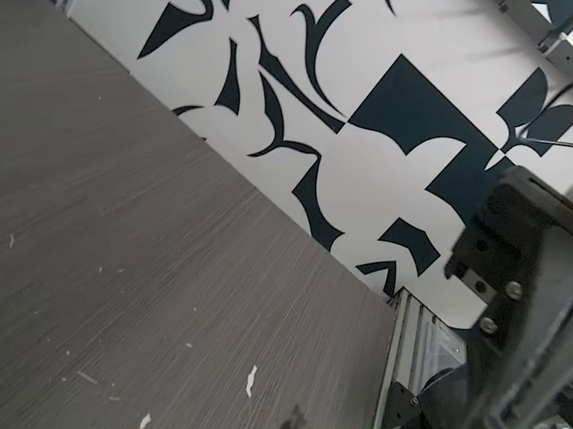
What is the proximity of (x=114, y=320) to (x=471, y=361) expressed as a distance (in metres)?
0.371

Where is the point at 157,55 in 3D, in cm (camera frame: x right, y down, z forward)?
(-20.1, -24.9, 79.7)

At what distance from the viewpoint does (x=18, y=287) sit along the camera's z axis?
17.10 inches

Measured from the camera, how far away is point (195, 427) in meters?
0.429

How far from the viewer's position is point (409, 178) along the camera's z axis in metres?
0.710

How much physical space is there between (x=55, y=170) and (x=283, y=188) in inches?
13.92

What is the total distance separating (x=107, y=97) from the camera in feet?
2.214

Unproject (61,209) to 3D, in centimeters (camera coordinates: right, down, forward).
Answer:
(-21.4, -0.7, 51.0)

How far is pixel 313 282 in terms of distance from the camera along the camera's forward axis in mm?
661

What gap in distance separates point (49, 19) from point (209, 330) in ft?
1.651

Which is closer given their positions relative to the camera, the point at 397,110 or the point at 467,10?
the point at 467,10

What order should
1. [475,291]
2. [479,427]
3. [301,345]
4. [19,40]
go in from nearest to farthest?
[479,427] < [475,291] < [301,345] < [19,40]

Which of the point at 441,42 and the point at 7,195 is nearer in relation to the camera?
the point at 7,195

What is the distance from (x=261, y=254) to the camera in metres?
0.634

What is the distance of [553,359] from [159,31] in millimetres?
783

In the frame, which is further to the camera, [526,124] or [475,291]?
[526,124]

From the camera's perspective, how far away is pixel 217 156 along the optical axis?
736mm

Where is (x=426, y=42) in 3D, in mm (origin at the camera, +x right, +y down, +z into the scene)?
(211, -242, 627)

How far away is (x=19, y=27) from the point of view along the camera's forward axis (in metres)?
0.670

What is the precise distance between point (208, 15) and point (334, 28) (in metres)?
0.206

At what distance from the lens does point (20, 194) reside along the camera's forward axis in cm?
49.7

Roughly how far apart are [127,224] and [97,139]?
12.7 centimetres

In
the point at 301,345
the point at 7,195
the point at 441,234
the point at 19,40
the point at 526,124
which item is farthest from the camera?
the point at 441,234
